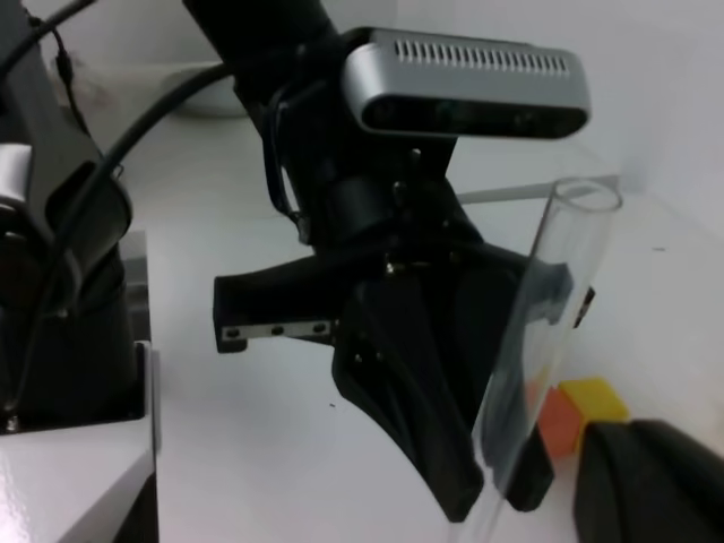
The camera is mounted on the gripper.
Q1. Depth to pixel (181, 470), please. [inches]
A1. 17.6

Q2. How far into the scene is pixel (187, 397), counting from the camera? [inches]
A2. 19.9

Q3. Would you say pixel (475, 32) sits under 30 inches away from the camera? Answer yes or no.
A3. No.

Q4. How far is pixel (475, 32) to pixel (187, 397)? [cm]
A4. 97.8

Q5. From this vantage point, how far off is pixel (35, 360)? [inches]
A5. 16.5

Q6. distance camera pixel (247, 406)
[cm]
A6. 49.9

